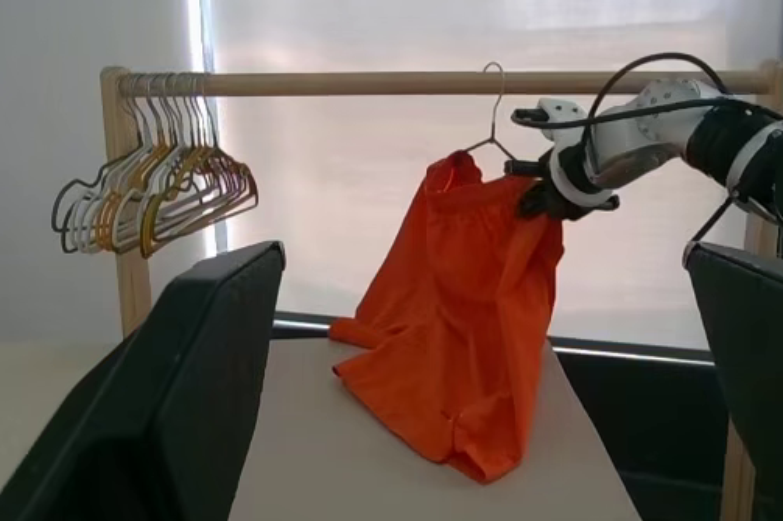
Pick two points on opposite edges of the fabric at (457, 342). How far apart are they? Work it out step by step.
Real size ≈ 24.4 cm
Edge pixels: (400, 436), (532, 220)
Size in pixels = √((532 - 400)² + (436 - 220)²) = 253 px
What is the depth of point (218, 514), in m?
0.076
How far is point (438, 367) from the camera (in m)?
0.601
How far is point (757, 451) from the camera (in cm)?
8.4
